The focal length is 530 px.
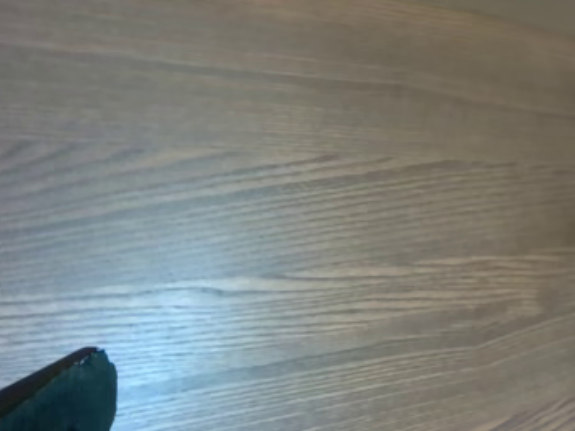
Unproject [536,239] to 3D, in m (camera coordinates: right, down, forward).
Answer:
(0.304, 0.030, 0.613)

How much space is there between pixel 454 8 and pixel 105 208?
1.861 feet

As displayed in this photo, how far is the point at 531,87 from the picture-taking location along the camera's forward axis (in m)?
0.733

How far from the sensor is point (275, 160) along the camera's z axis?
20.25 inches

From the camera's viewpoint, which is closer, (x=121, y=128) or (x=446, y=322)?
(x=121, y=128)

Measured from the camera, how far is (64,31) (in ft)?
1.588

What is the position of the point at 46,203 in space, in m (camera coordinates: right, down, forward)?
(-0.176, -0.010, 0.424)

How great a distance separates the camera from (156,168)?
0.467 meters

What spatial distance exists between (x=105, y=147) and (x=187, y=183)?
0.070 m

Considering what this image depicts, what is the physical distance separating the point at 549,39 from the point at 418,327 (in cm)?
58.6

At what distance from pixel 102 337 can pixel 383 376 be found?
0.231m

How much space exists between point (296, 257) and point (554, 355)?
0.315 metres

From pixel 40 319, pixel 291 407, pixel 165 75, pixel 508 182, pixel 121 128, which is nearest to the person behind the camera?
pixel 40 319

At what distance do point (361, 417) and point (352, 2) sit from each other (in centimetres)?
48.0

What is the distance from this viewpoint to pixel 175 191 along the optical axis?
0.465 metres

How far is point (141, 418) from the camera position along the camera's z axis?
0.391 meters

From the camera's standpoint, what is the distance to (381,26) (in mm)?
653

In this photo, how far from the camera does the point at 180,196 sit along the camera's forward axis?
1.526ft

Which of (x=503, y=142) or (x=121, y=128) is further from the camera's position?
(x=503, y=142)

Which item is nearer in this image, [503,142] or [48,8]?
[48,8]

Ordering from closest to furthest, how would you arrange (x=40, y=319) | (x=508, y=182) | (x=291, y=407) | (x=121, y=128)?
(x=40, y=319)
(x=291, y=407)
(x=121, y=128)
(x=508, y=182)

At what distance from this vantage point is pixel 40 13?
483 millimetres

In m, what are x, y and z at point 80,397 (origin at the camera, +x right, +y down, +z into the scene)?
(-0.032, 0.029, 0.092)
